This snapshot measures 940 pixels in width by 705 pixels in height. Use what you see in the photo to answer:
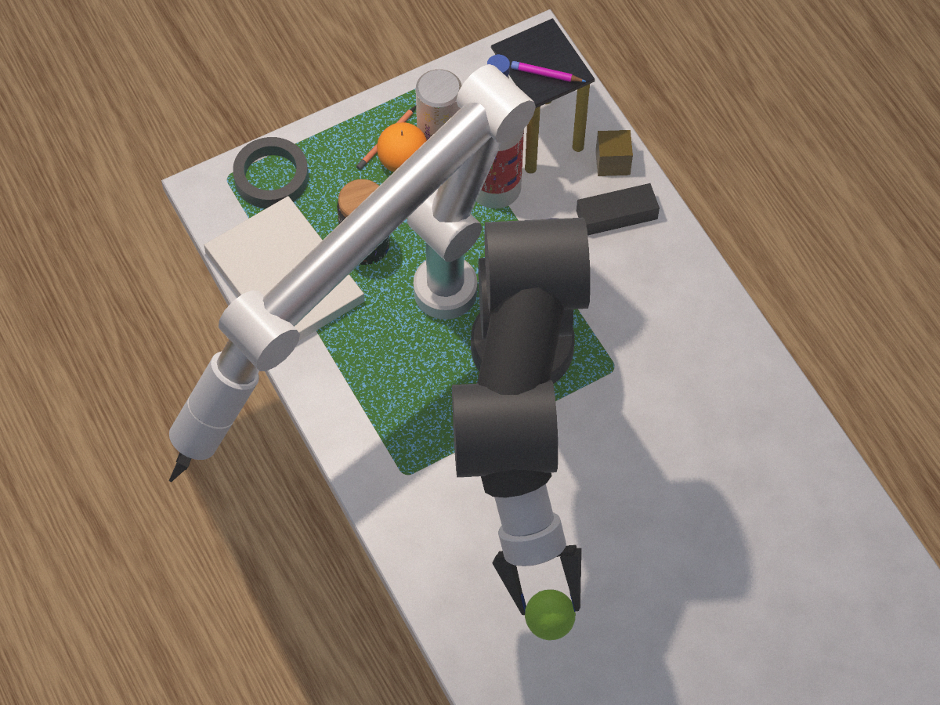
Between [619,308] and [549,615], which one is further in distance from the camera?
[619,308]

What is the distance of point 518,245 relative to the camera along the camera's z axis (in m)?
2.378

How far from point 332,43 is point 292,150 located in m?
1.166

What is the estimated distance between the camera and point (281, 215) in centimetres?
289.3

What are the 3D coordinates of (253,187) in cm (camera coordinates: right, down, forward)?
(-31.1, -23.7, 291.3)

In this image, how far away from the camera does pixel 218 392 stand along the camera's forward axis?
98.63 inches

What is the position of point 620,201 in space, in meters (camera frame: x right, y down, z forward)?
(0.215, -0.215, 2.896)

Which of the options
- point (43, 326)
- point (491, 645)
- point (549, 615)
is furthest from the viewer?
point (43, 326)

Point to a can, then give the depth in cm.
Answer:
(435, 99), 286.7 cm

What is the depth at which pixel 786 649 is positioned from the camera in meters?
2.617

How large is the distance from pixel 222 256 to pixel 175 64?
1.278 meters

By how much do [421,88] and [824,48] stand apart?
4.716ft

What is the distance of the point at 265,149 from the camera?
9.683 ft

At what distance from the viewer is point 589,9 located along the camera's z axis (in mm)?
4105

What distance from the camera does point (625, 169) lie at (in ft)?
9.646

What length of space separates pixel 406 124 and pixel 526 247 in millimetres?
600

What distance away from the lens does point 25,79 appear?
401.9 cm

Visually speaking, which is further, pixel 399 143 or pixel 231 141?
pixel 231 141
